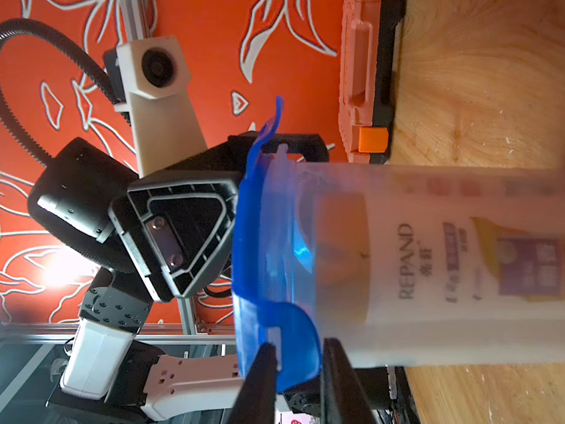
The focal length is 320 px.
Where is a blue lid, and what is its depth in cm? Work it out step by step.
Location: (270, 319)
Edge pixels: (233, 249), (303, 242)
Size in the image = √((303 - 233)² + (249 - 242)²) = 70 px
True size ≈ 2.3 cm
Distance from the camera = focal length · true size / size in the image = 320 · 2.3 / 70 = 10.5 cm
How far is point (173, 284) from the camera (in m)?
0.18
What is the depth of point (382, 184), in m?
0.12
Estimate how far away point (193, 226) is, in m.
0.18
